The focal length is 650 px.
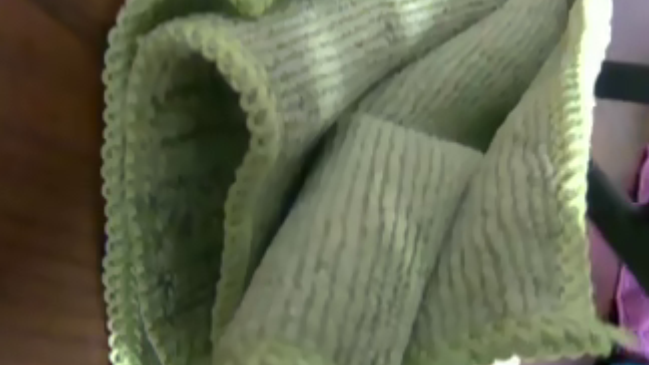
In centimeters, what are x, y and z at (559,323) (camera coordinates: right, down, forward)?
(2.7, 1.6, 7.4)

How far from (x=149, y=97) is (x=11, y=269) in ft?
0.10

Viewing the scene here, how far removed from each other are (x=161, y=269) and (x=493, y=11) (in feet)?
0.27

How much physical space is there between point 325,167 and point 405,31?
3.6cm

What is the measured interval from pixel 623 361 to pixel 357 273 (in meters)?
0.51

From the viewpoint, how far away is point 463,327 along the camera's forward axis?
76 millimetres

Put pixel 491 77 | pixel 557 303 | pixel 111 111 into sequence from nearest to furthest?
1. pixel 557 303
2. pixel 111 111
3. pixel 491 77

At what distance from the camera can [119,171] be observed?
0.317ft

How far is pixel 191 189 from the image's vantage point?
10.0 cm

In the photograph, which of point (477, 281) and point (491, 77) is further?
point (491, 77)

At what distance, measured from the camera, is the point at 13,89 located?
3.39 inches

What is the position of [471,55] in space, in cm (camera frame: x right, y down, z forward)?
(2.5, -2.2, 11.6)

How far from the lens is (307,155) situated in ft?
0.30

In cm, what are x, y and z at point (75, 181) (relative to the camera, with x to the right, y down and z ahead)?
(-3.7, 0.0, 9.6)

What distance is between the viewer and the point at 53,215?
94 mm

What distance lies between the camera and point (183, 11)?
94mm

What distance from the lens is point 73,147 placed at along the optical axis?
9.5cm

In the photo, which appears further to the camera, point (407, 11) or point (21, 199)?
point (407, 11)

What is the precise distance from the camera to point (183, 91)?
9.3 cm

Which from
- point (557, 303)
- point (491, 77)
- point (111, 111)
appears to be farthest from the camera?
point (491, 77)

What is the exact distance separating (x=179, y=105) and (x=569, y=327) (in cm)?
5.9

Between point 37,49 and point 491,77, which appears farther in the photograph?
point 491,77

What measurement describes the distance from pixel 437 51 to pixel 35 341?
81mm
